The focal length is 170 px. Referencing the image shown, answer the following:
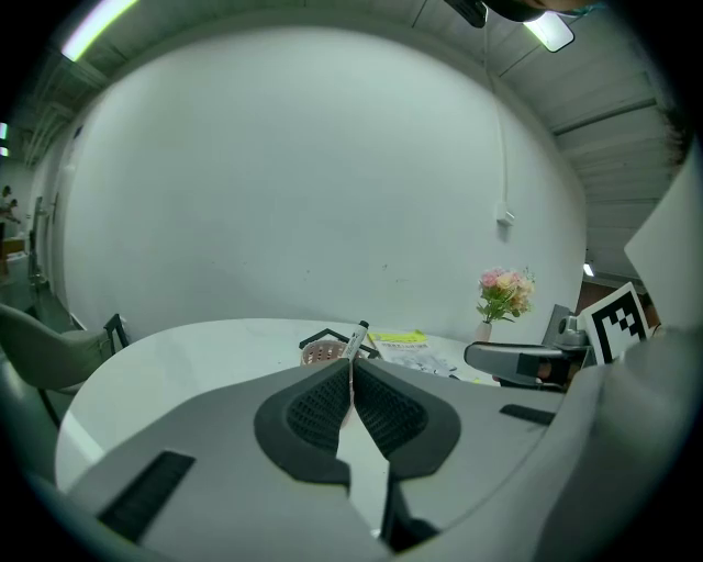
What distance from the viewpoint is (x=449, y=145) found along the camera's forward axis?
1.679 ft

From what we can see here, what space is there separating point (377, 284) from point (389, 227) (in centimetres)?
19.7

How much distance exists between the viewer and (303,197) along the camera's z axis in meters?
0.481

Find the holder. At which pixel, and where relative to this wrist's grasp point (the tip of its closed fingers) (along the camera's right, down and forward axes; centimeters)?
(322,351), offset (-5.0, 5.3, 12.0)

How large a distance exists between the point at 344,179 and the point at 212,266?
53.3 centimetres

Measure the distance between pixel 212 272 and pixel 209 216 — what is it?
195 millimetres

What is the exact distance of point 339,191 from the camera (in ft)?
1.618

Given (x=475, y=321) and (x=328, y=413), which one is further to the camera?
(x=475, y=321)

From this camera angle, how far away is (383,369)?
0.294 feet

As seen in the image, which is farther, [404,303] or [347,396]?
[404,303]

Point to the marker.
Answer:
(355, 337)

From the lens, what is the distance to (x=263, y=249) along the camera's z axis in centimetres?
49.0

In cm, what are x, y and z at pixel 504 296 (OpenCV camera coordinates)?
(43.2, 4.9, 36.8)

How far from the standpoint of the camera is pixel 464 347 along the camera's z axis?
0.546 metres

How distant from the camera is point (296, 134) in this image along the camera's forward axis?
441 millimetres

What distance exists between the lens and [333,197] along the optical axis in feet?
1.618

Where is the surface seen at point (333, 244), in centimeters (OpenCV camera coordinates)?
(-5.6, -11.3, 51.7)

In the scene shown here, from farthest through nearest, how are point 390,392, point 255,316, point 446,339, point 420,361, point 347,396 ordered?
point 446,339
point 255,316
point 420,361
point 347,396
point 390,392

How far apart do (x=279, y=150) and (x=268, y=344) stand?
588 millimetres
